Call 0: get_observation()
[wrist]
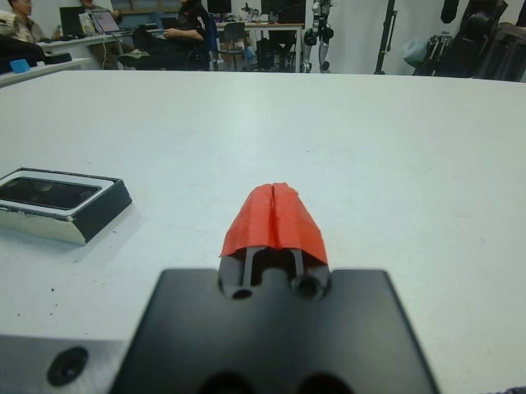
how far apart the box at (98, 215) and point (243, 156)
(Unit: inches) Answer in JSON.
{"answer_in": 5.6}
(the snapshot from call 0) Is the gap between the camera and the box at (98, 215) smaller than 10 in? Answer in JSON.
{"answer": true}
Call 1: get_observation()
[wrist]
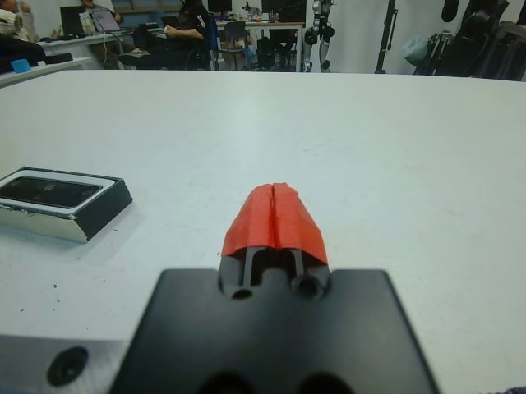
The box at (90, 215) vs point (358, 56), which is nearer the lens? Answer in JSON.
{"answer": "box at (90, 215)"}
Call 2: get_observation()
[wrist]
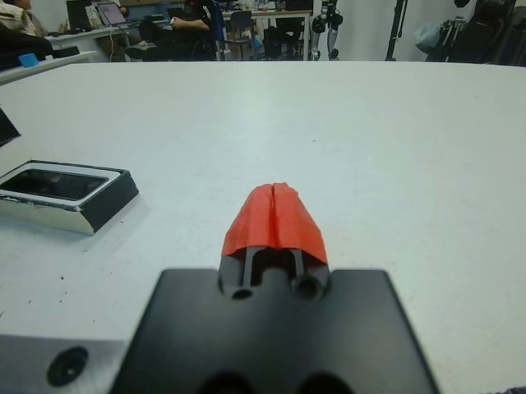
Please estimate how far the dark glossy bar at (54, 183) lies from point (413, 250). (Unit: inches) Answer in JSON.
{"answer_in": 9.4}
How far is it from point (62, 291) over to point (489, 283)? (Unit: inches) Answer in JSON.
{"answer_in": 8.5}
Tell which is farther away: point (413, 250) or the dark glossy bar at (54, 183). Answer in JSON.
{"answer": "dark glossy bar at (54, 183)"}
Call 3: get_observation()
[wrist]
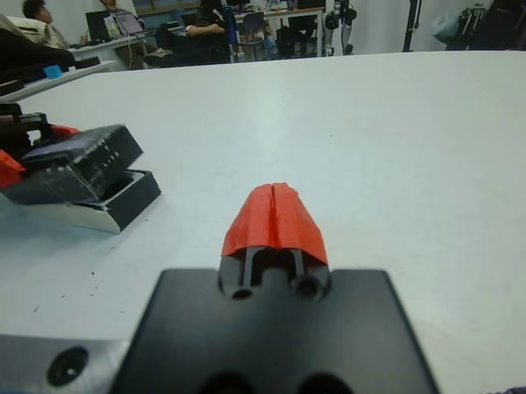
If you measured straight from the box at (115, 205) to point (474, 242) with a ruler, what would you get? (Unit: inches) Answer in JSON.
{"answer_in": 8.6}
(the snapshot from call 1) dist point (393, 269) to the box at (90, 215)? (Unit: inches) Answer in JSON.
{"answer_in": 7.5}
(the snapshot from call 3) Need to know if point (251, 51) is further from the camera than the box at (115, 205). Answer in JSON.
{"answer": true}
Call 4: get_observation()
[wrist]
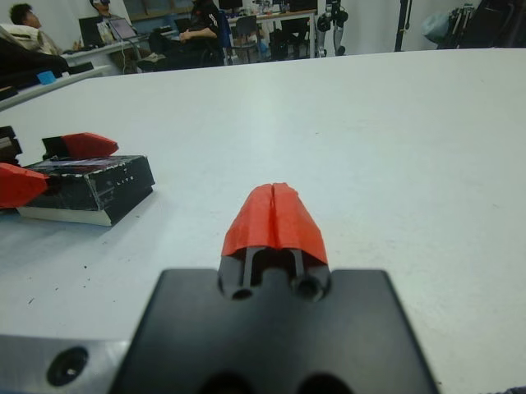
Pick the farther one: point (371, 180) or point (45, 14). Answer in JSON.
{"answer": "point (45, 14)"}
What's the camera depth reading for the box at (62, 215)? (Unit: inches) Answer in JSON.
{"answer_in": 6.9}
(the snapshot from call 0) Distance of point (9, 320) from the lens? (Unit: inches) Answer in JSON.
{"answer_in": 4.4}
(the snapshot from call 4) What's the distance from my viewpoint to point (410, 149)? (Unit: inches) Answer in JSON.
{"answer_in": 8.5}
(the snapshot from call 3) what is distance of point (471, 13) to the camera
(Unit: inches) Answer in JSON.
{"answer_in": 73.7}
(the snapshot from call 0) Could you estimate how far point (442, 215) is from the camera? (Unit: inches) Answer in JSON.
{"answer_in": 7.0}
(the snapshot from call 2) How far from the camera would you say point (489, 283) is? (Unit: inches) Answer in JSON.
{"answer_in": 4.7}
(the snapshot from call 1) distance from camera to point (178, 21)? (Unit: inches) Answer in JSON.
{"answer_in": 80.1}
